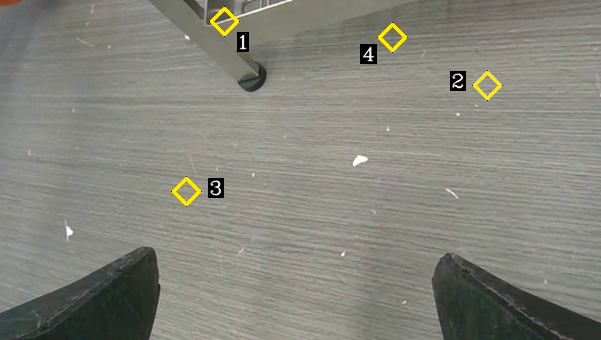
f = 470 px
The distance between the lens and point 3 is 38 cm.
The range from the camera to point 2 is 29 cm.
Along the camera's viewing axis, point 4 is 33 cm out.
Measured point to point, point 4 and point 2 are 8 cm apart.
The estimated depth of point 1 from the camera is 30 cm.
